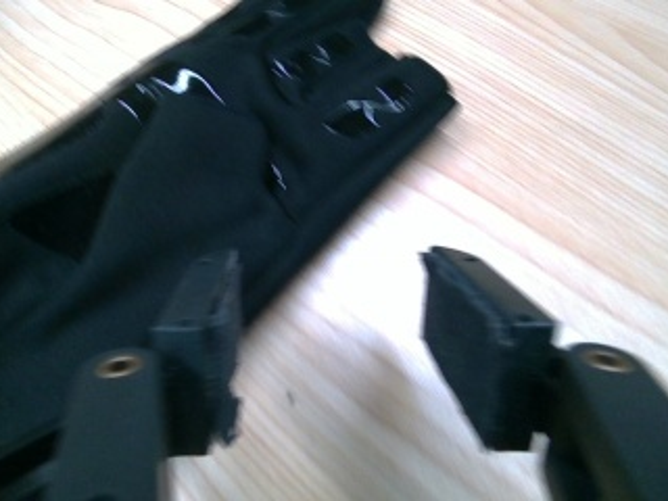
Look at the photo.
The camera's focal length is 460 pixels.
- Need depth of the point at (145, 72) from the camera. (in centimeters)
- 13.7 cm.
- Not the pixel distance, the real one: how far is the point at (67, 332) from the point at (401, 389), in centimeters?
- 8.4 cm.
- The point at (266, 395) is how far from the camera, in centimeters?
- 11.9 cm.
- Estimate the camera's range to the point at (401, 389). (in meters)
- 0.124 m.
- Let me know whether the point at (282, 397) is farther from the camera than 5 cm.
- Yep.
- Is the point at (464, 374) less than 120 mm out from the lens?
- Yep.
